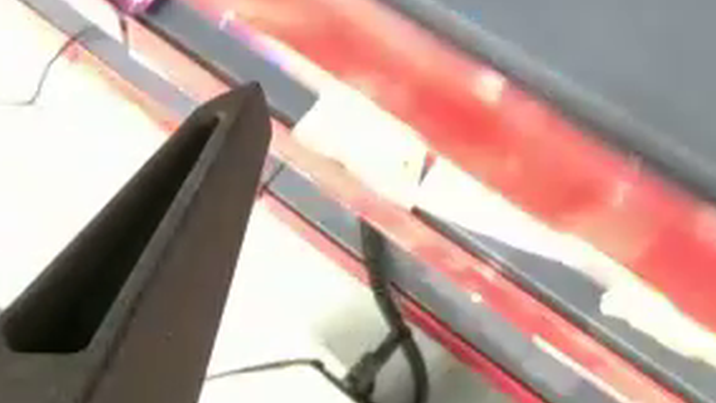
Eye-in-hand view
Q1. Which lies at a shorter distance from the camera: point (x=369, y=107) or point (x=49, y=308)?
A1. Point (x=49, y=308).

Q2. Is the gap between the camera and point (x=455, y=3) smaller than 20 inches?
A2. Yes.

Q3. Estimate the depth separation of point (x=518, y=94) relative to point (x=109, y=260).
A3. 5.2 inches.

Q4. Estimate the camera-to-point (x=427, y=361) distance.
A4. 44.6 inches.

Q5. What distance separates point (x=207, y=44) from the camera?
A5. 31.2 inches.

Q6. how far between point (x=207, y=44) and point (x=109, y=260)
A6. 28.5 inches.

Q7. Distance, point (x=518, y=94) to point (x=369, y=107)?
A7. 2.5 inches.

